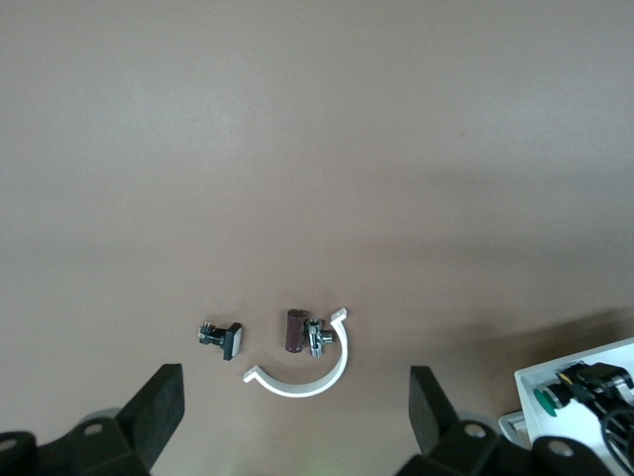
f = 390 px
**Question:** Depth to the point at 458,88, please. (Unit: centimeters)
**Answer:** about 51.4 cm

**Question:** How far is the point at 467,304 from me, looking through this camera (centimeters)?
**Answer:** about 59.1 cm

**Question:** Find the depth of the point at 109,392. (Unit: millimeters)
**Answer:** about 643 mm

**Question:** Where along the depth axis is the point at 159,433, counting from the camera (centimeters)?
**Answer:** about 13.1 cm

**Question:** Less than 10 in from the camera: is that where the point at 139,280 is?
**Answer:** no

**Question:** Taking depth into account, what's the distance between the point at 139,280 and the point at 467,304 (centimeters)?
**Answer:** about 50.9 cm

